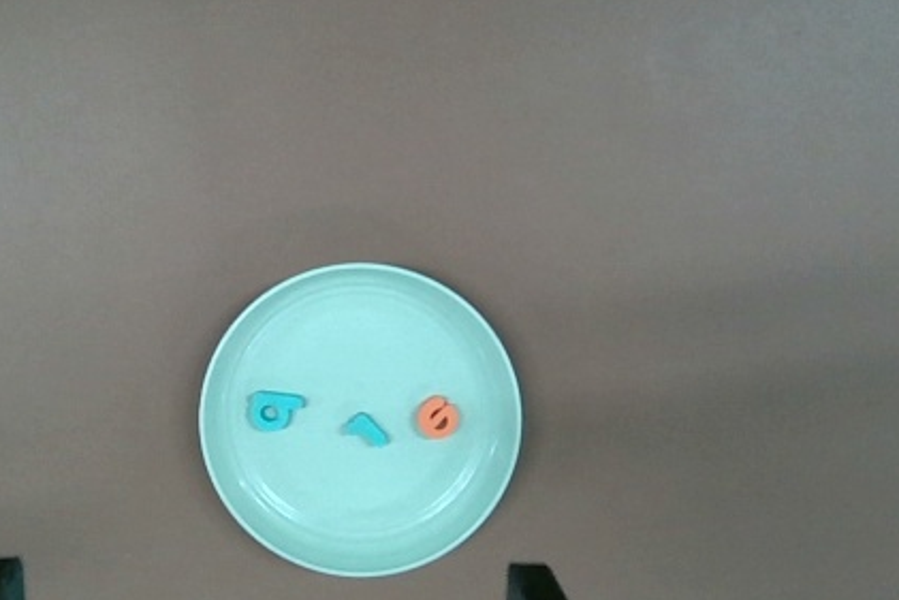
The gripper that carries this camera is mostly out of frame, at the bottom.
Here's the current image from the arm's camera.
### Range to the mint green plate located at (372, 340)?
~0.528 m

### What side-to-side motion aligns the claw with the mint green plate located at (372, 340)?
0.043 m to the right

